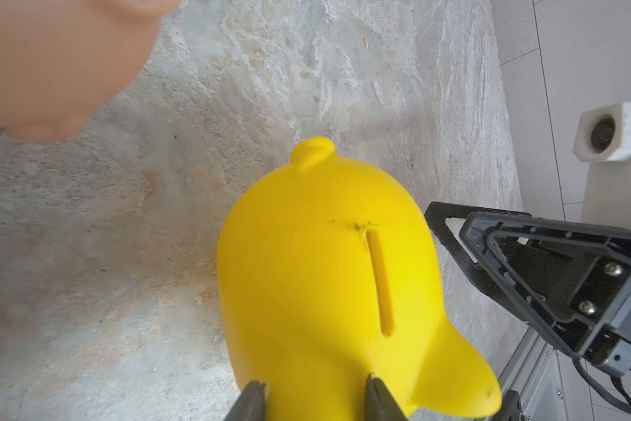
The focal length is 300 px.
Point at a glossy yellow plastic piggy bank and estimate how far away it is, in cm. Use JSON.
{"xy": [328, 271], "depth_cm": 9.4}
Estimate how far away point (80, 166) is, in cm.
13.2
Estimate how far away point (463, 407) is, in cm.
9.9
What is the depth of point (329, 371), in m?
0.085
